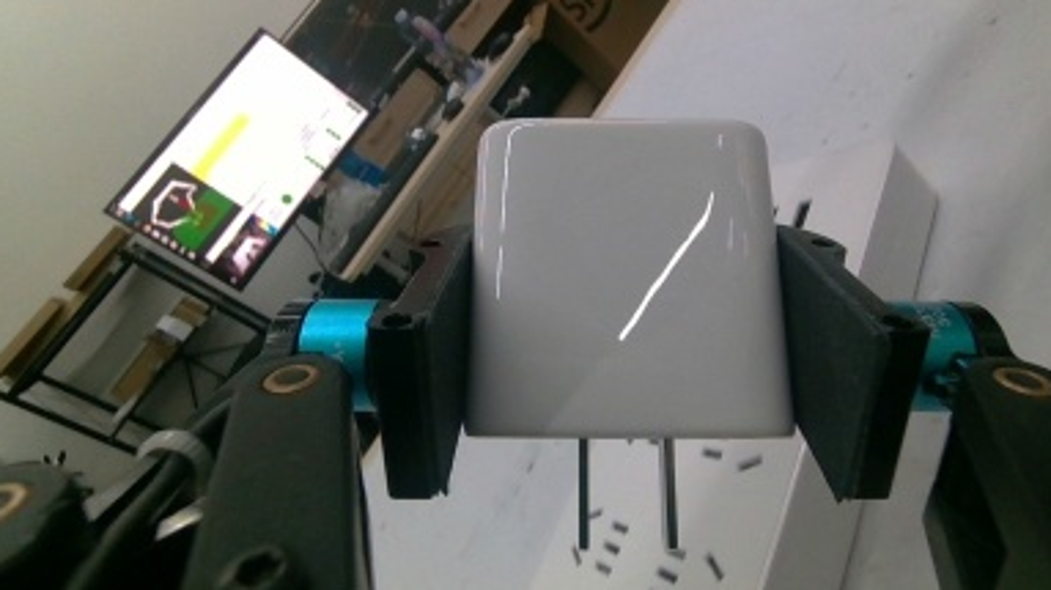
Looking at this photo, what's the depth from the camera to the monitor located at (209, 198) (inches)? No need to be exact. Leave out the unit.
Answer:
60
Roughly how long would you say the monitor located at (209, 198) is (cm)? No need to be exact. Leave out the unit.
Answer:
60
